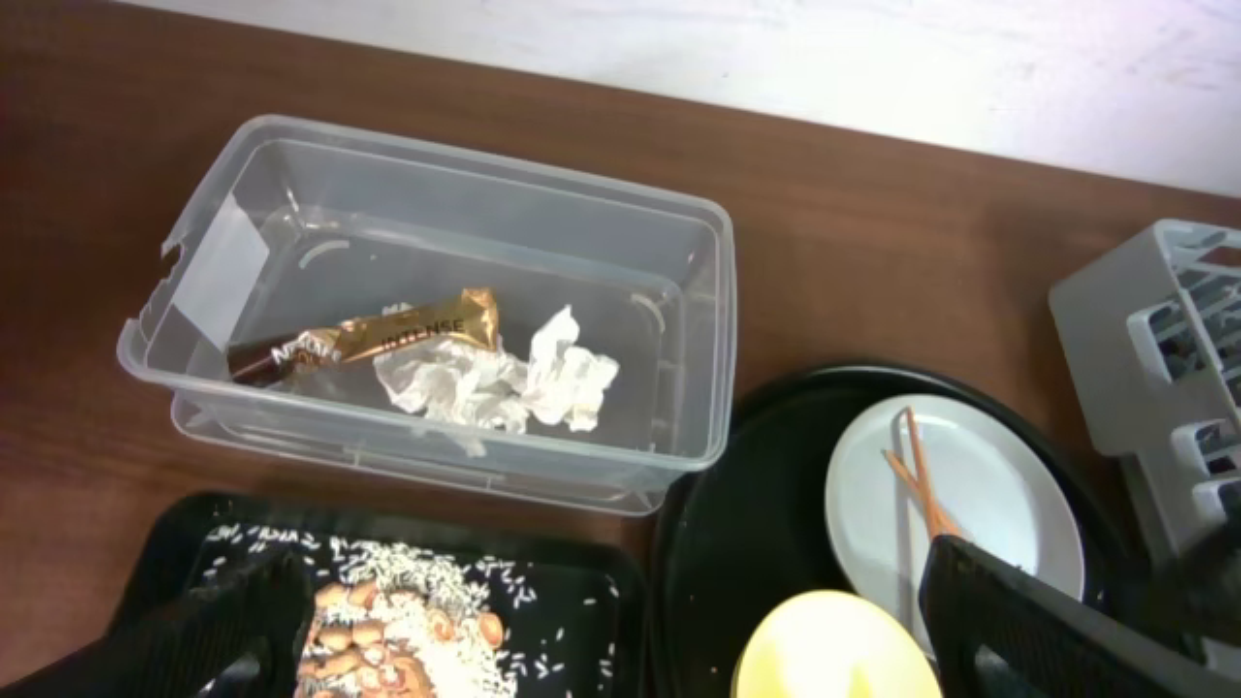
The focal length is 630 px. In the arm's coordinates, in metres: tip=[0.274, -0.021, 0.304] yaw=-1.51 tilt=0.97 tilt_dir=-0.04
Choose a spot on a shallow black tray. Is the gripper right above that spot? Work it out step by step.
Shallow black tray: at (574, 572)
Going straight down, the gripper lands at: (531, 665)
Gap right in the image ≈ 0.022 m
Gap up in the image ≈ 0.053 m
Image right, in the arm's axes = (cos(yaw), sin(yaw)) = (cos(-1.51), sin(-1.51)) = (0.061, -0.998)
Image up, in the arm's axes = (-sin(yaw), cos(yaw)) = (0.998, 0.061)
Move = gap right × image right + gap up × image up = 0.022 × (0.061, -0.998) + 0.053 × (0.998, 0.061) = (0.054, -0.019) m
New position = tip + move = (0.274, -0.021) + (0.054, -0.019) = (0.328, -0.040) m
Distance to move = √(0.054² + (-0.019)²) = 0.057 m
Lined up (within 0.02 m)? 0.057 ≥ 0.02, so no
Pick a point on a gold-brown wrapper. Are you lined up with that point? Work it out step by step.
Gold-brown wrapper: at (462, 318)
Going straight down, the gripper lands at: (531, 665)
Gap right in the image ≈ -0.062 m
Gap up in the image ≈ 0.197 m
Image right, in the arm's axes = (cos(yaw), sin(yaw)) = (cos(-1.51), sin(-1.51)) = (0.061, -0.998)
Image up, in the arm's axes = (-sin(yaw), cos(yaw)) = (0.998, 0.061)
Move = gap right × image right + gap up × image up = -0.062 × (0.061, -0.998) + 0.197 × (0.998, 0.061) = (0.193, 0.074) m
New position = tip + move = (0.274, -0.021) + (0.193, 0.074) = (0.467, 0.053) m
Distance to move = √(0.193² + 0.074²) = 0.207 m
Lined up (within 0.02 m)? 0.207 ≥ 0.02, so no
